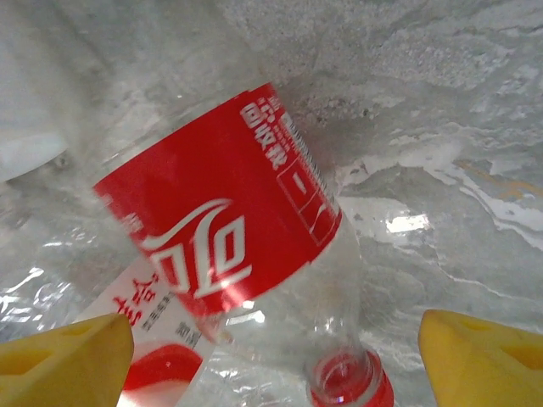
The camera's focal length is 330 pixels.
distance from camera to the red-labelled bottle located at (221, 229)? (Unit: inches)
around 3.1 in

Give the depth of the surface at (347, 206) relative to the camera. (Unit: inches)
around 5.4 in

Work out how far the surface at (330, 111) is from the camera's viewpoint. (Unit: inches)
around 4.8 in

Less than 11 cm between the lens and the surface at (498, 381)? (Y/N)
Y

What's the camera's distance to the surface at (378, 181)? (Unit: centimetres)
around 13.0 cm

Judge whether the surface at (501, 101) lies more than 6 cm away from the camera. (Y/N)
Y

